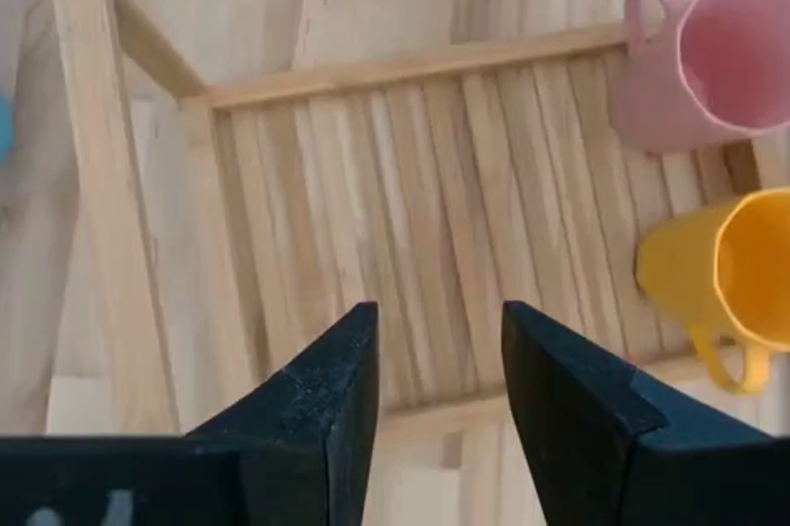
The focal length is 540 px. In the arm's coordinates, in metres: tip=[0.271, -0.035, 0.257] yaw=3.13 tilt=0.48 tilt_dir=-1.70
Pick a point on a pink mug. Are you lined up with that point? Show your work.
Pink mug: pixel (724, 80)
Where the gripper would land: (386, 300)
Offset right in the image ≈ 0.221 m
Offset up in the image ≈ 0.146 m
Image right, in the arm's axes = (cos(yaw), sin(yaw)) = (cos(3.13), sin(3.13)) = (-1.000, 0.012)
Image up, in the arm's axes = (-sin(yaw), cos(yaw)) = (-0.012, -1.000)
Move = offset right · image right + offset up · image up = 0.221 · (-1.000, 0.012) + 0.146 · (-0.012, -1.000) = (-0.223, -0.143) m
New position = tip + move = (0.271, -0.035) + (-0.223, -0.143) = (0.048, -0.178) m
Length of the move = √((-0.223)² + (-0.143)²) = 0.265 m
Lined up (within 0.02 m)? 0.265 ≥ 0.02, so no
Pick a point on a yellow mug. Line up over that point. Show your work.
Yellow mug: pixel (754, 264)
Where the gripper would land: (386, 300)
Offset right in the image ≈ 0.229 m
Offset up in the image ≈ 0.024 m
Image right, in the arm's axes = (cos(yaw), sin(yaw)) = (cos(3.13), sin(3.13)) = (-1.000, 0.012)
Image up, in the arm's axes = (-sin(yaw), cos(yaw)) = (-0.012, -1.000)
Move = offset right · image right + offset up · image up = 0.229 · (-1.000, 0.012) + 0.024 · (-0.012, -1.000) = (-0.229, -0.021) m
New position = tip + move = (0.271, -0.035) + (-0.229, -0.021) = (0.042, -0.056) m
Length of the move = √((-0.229)² + (-0.021)²) = 0.230 m
Lined up already (within 0.02 m)? 0.230 ≥ 0.02, so no
